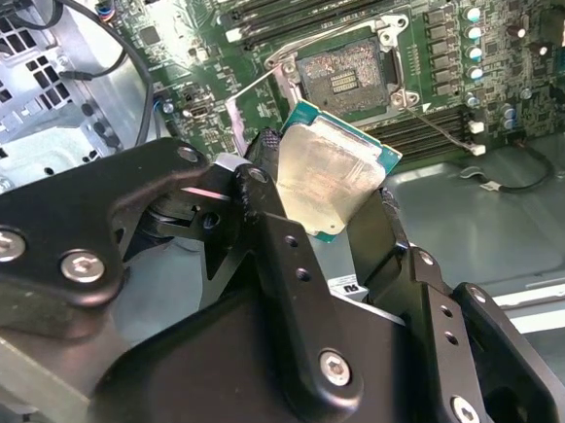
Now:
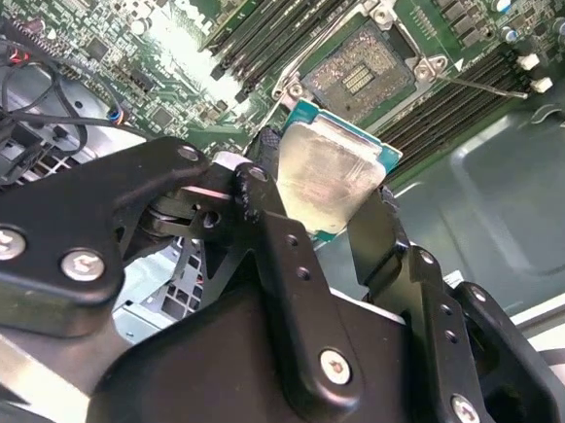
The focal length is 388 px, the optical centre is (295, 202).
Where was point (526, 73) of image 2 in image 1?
[471, 135]
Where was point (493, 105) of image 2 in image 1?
[436, 151]
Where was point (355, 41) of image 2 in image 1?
[356, 48]
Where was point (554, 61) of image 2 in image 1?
[491, 136]
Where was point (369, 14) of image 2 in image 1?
[376, 31]
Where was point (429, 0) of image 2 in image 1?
[425, 44]
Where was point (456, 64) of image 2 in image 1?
[423, 105]
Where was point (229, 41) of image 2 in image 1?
out of view
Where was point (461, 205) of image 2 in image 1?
hidden
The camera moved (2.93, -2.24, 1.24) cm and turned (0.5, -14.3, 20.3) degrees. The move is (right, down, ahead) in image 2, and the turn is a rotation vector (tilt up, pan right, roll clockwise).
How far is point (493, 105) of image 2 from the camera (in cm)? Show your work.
Same point in image 1: (436, 151)
Lens distortion: small
With the camera's turn undone = (436, 151) rotated by (-0.5, 14.3, -20.3) degrees = (526, 78)
Parallax in x = 526 - 493 = 33 px
Pixels from centre = 526 - 295 = 231 px
Depth = (focal length * move right - pixels from centre * move ahead) / parallax = (388 * 2.93 - 231 * 1.24) / 33 = (1136.84 - 286.44) / 33 = 850.4 / 33 = 25.8 cm
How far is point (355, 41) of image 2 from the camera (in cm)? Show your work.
Same point in image 1: (356, 48)
Lens distortion: small
With the camera's turn undone = (356, 48) rotated by (-0.5, 14.3, -20.3) degrees = (397, 14)
Parallax in x = 397 - 355 = 42 px
Pixels from centre = 397 - 295 = 102 px
Depth = (focal length * move right - pixels from centre * move ahead) / parallax = (388 * 2.93 - 102 * 1.24) / 42 = (1136.84 - 126.48) / 42 = 1010.36 / 42 = 24.1 cm
